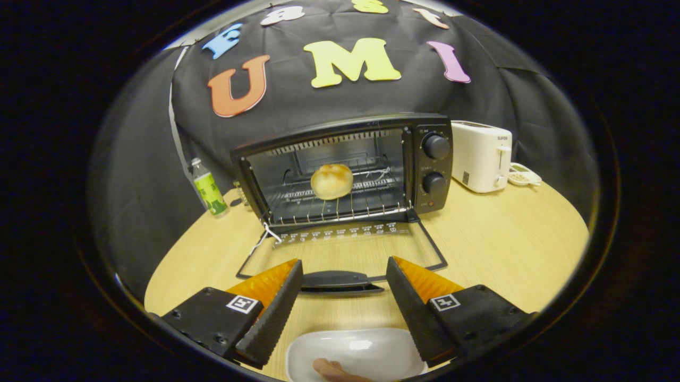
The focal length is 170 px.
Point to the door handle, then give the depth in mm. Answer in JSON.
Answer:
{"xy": [340, 280], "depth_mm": 162}

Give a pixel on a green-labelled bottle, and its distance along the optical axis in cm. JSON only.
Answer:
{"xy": [208, 191], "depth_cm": 37.8}

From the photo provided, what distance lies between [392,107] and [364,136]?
45.1 centimetres

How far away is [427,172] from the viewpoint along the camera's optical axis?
232 mm

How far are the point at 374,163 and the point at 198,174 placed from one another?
485mm

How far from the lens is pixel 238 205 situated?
1.606 feet

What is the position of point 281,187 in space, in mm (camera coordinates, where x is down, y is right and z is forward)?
(-27, -134, 353)

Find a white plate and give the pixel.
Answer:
[356, 353]

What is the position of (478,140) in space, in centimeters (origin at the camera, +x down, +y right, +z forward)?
(-13.2, 26.7, 25.1)

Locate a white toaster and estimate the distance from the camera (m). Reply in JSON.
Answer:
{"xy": [482, 156], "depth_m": 0.262}

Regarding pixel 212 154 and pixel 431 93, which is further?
pixel 212 154

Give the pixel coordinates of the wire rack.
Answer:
(340, 207)

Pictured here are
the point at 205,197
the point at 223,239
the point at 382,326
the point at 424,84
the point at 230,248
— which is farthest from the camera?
the point at 424,84

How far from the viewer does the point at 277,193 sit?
0.331 meters

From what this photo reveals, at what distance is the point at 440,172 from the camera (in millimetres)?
230

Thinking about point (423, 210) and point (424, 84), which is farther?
point (424, 84)

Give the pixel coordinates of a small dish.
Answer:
(523, 175)

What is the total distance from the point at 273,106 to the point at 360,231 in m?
0.583

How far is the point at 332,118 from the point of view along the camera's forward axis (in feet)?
1.798

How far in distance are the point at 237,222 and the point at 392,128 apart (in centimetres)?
42.9

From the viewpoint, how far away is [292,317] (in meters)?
0.157

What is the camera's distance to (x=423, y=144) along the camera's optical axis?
0.210 metres

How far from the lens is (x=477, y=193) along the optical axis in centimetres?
32.4
